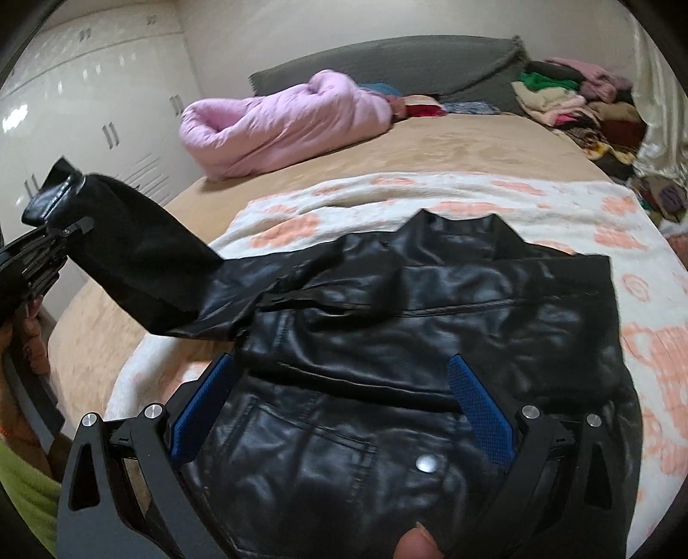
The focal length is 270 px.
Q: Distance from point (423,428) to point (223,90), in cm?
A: 289.7
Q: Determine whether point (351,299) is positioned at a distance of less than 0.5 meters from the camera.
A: Yes
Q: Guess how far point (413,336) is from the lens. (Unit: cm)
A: 24.9
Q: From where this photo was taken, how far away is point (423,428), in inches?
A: 7.1
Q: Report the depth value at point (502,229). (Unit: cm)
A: 31.2
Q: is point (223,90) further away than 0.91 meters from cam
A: Yes
